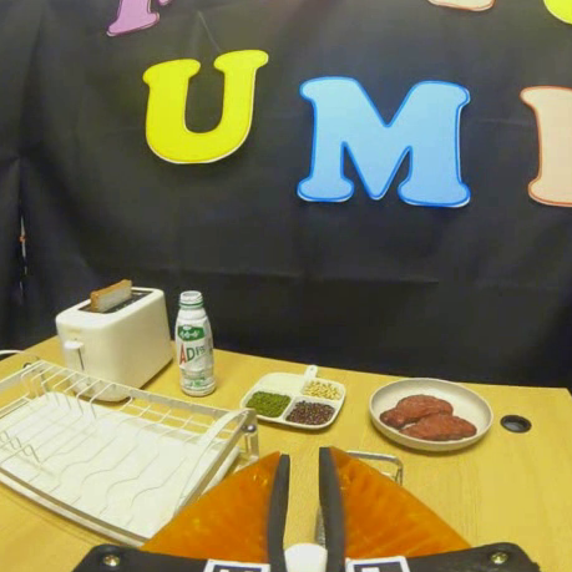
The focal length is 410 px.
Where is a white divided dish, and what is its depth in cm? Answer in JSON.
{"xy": [294, 401], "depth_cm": 63.6}
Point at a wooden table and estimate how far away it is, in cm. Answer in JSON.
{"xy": [561, 526], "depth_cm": 33.3}
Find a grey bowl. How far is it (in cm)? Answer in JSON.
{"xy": [431, 414], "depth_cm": 60.1}
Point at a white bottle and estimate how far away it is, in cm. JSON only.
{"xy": [196, 344], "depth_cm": 62.7}
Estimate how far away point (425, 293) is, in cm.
80.5
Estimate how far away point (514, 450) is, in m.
0.512
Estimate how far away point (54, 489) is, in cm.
36.3
